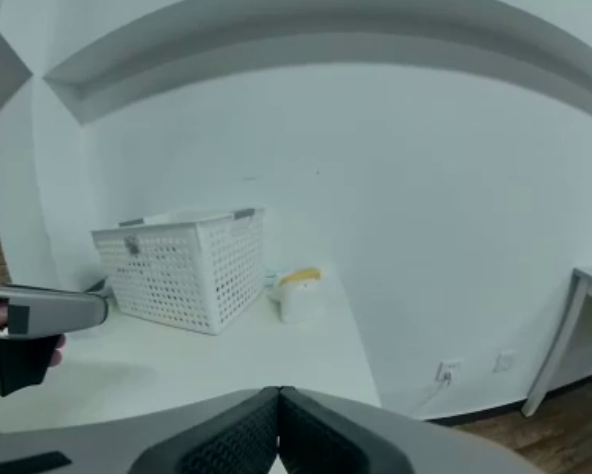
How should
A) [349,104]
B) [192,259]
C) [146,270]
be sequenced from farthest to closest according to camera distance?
[349,104] → [146,270] → [192,259]

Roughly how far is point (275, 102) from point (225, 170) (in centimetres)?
21.9

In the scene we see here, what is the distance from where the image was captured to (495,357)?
2.209 feet

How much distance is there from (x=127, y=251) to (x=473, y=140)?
0.88m

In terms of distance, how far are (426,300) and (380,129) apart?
497mm

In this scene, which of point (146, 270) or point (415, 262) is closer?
point (146, 270)

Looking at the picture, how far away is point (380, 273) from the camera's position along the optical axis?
0.64m

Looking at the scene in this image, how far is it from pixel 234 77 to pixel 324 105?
0.25 m

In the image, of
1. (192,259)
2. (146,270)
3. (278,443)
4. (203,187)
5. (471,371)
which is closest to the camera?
(278,443)

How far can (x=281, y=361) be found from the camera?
32.4 centimetres

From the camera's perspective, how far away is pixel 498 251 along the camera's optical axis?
23.91 inches

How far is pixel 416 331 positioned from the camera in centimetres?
66.8

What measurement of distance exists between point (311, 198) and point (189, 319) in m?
0.41

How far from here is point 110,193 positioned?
2.112 feet

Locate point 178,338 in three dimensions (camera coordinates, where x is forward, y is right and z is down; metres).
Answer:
(0.383, -0.217, 0.184)

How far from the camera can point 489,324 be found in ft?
2.13

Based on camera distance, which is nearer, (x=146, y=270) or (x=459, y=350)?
(x=146, y=270)

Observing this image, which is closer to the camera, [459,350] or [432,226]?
[432,226]

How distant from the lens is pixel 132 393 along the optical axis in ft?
0.81

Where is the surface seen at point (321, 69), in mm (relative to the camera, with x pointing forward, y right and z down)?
(555, 67, -431)

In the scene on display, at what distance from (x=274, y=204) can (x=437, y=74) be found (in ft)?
1.87

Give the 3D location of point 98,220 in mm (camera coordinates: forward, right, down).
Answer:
(663, -668, -73)

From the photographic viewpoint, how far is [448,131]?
0.56m
